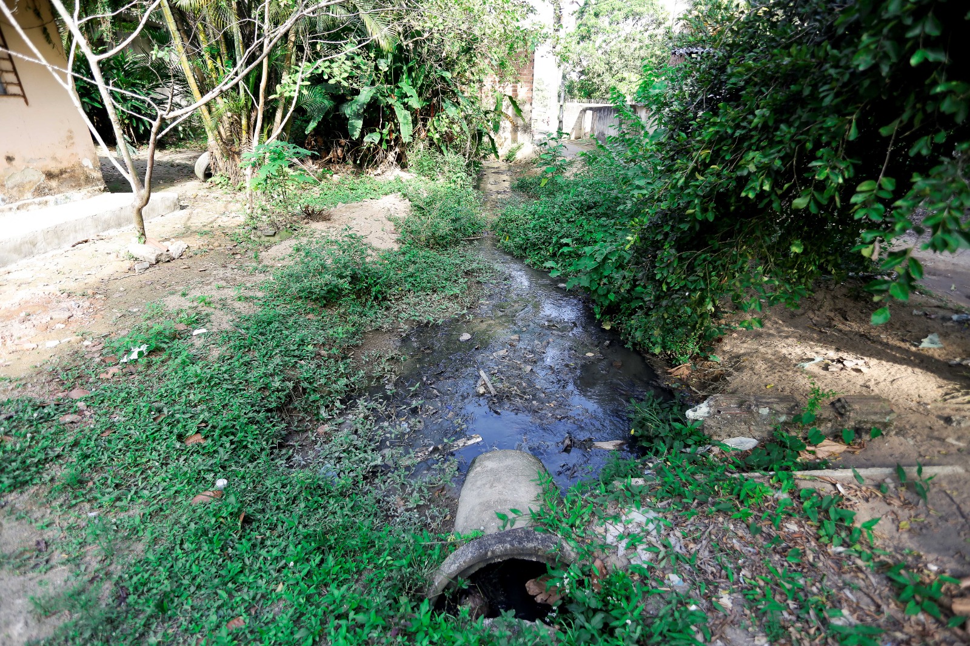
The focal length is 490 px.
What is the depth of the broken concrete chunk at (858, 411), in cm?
294.3
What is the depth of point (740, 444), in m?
3.133
